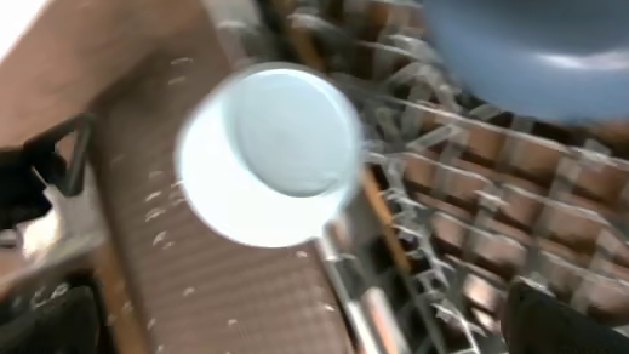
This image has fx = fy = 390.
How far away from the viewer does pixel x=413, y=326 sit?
The camera is 30.8 centimeters from pixel x=413, y=326.
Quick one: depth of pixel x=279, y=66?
I'd estimate 23.5 centimeters.
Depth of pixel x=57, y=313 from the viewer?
It's roughly 7.5 centimeters from the lens.
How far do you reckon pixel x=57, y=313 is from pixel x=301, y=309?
Close to 34.1 centimeters.
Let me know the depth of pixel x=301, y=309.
The depth is 39.7 centimeters.
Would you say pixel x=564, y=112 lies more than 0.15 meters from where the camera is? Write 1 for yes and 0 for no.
1
